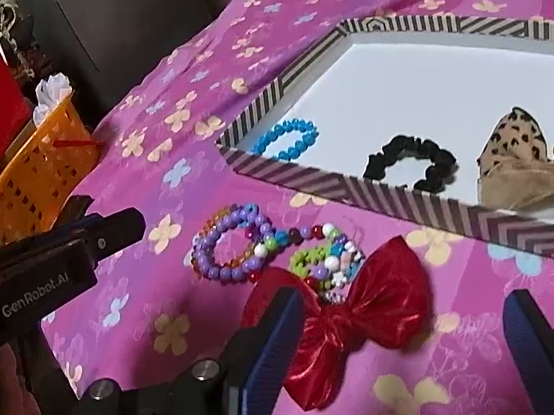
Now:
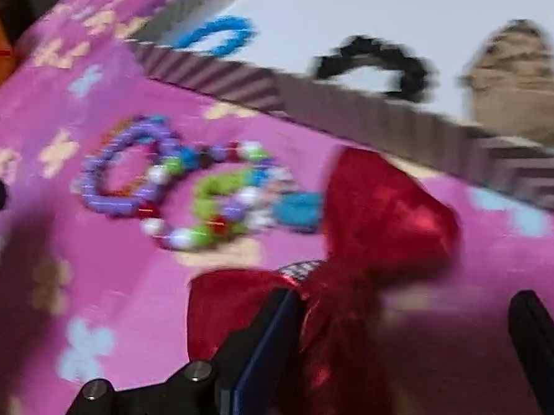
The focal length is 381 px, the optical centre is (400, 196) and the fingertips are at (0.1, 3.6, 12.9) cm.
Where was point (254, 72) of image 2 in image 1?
[327, 174]
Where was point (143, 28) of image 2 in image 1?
[224, 132]
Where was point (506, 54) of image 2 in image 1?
[507, 140]
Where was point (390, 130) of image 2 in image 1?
[423, 211]
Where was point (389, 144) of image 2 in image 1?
[425, 219]
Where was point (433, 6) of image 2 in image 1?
[455, 97]
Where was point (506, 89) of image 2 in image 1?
[503, 172]
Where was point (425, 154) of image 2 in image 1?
[450, 225]
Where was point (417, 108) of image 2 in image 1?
[437, 198]
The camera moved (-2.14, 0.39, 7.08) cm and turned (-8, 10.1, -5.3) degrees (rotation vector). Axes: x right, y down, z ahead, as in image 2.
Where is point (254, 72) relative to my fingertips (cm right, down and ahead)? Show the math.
Same point in image 1: (327, 174)
Lens distortion: too large to triangulate
Estimated depth ≈ 16.5 cm
Right of the camera ≈ -6.9 cm
Down from the camera ≈ -5.9 cm
Offset = (right, down, depth) − fingertips = (-6.9, -5.9, 16.5) − (0.1, 3.6, 12.9) = (-7.0, -9.5, 3.6) cm
Between the fingers? no
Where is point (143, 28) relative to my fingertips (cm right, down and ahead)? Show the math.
Same point in image 1: (224, 132)
Lens distortion: too large to triangulate
Estimated depth ≈ 20.6 cm
Right of the camera ≈ -18.3 cm
Down from the camera ≈ -12.0 cm
Offset = (right, down, depth) − fingertips = (-18.3, -12.0, 20.6) − (0.1, 3.6, 12.9) = (-18.4, -15.6, 7.7) cm
Between the fingers? no
